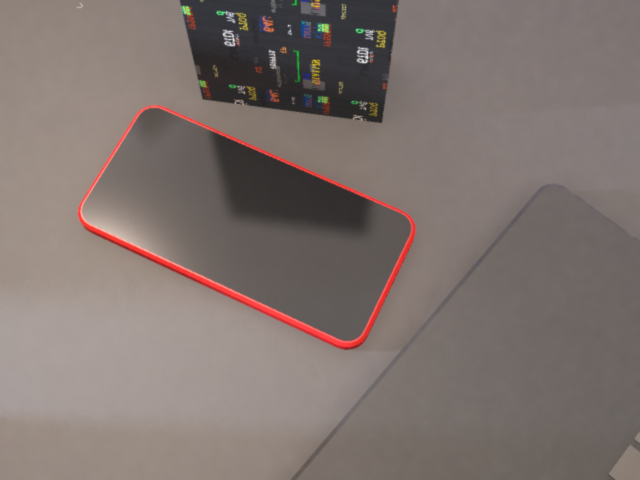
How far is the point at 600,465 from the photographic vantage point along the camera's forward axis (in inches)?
15.14

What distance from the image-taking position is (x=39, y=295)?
0.424 m

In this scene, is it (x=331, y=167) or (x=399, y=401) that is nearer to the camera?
(x=399, y=401)

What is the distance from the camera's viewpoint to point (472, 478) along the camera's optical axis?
383mm

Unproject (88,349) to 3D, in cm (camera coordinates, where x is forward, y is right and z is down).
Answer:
(41.5, -10.4, 4.9)

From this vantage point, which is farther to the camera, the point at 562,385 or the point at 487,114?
the point at 487,114

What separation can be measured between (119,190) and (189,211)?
3.5cm

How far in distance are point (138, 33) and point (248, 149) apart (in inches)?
3.65

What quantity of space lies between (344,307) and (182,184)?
97 millimetres

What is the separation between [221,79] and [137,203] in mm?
71

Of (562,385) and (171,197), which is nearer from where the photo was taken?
(562,385)

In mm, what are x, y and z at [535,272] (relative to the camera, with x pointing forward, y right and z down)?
(416, 97, 15)

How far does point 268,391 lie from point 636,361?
0.161 m

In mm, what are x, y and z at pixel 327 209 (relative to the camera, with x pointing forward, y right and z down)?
(431, 3, -14)

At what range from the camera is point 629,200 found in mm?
442

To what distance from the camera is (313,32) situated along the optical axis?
1.289ft

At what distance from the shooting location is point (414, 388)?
0.397 m

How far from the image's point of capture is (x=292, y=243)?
0.425 meters

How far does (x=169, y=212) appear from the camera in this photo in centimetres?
43.1

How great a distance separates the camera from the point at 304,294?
41.6 cm

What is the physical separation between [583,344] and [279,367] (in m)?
0.134
